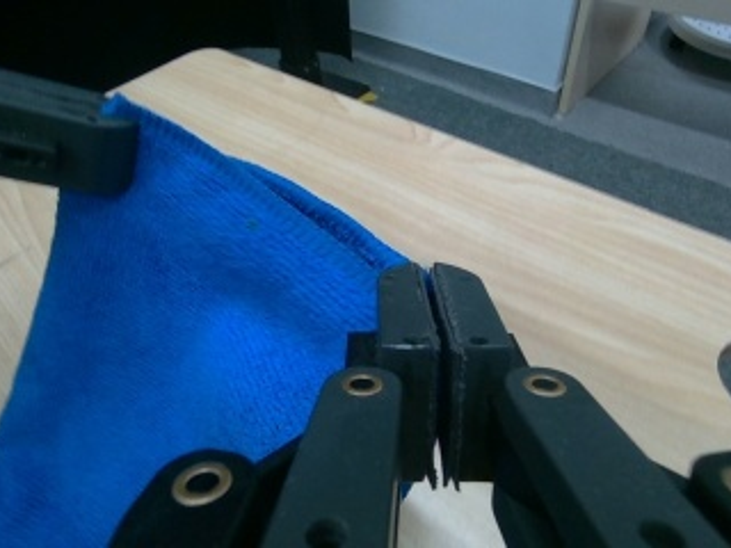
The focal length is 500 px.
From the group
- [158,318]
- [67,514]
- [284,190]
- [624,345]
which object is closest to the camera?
[284,190]

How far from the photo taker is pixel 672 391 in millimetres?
229

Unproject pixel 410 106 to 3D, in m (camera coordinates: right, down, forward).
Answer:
(0.137, -0.512, 1.509)

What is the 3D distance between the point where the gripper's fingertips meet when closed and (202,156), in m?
0.077

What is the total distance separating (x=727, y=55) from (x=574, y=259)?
63.00 inches

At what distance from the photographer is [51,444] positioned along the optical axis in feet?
0.588

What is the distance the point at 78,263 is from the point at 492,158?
283 mm

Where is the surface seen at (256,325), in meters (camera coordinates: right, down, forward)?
(-0.031, 0.015, 0.143)

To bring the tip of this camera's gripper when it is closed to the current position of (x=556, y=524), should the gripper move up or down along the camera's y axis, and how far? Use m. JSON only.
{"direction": "down", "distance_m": 0.020}

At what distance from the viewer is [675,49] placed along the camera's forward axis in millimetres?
1591

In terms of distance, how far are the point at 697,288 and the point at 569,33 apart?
47.88 inches

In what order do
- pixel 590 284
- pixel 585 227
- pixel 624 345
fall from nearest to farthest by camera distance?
pixel 624 345
pixel 590 284
pixel 585 227

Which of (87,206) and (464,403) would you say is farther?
(87,206)

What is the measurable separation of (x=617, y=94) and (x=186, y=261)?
1.619m

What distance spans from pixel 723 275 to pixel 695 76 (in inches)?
61.88

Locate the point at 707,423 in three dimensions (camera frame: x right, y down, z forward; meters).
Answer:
(0.154, 0.068, 0.217)

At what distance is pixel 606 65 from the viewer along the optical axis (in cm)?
148.1

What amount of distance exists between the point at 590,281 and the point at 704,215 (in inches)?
41.17

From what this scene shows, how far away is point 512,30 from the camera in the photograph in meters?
1.337

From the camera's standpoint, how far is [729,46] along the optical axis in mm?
1394

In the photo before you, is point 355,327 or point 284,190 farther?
point 284,190

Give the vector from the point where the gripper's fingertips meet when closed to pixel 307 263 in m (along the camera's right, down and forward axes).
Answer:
(-0.027, -0.009, 0.008)

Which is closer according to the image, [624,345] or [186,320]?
[186,320]

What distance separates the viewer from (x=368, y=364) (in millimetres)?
82

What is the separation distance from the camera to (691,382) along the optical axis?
23.0 centimetres

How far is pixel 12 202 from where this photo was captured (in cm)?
37.3

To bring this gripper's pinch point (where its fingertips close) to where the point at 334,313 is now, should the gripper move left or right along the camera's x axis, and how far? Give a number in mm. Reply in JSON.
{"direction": "left", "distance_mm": 20}
